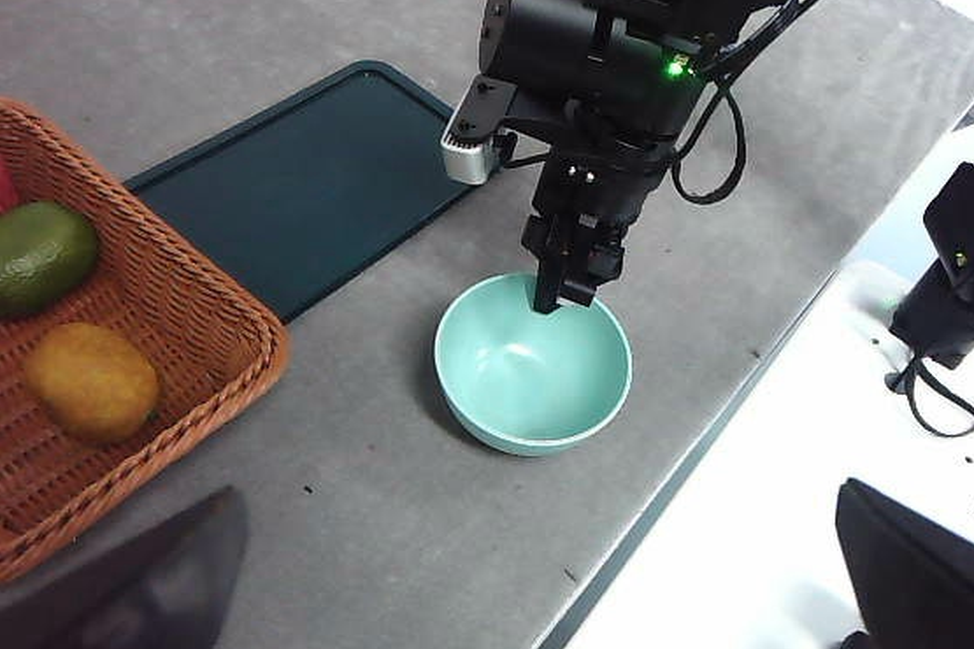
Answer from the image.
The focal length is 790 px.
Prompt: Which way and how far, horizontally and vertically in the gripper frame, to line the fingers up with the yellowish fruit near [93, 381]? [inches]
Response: It's 9.3 inches to the left and 4.3 inches down in the gripper's frame.

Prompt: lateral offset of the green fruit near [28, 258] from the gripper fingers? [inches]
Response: Roughly 11.5 inches to the left.

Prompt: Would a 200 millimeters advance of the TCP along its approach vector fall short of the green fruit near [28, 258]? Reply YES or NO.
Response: YES

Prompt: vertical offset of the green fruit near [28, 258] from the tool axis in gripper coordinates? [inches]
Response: You'd move 2.3 inches down.

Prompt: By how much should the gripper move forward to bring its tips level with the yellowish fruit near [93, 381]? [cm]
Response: 27.4 centimeters more.

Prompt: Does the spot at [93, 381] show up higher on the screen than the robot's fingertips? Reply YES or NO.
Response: YES.

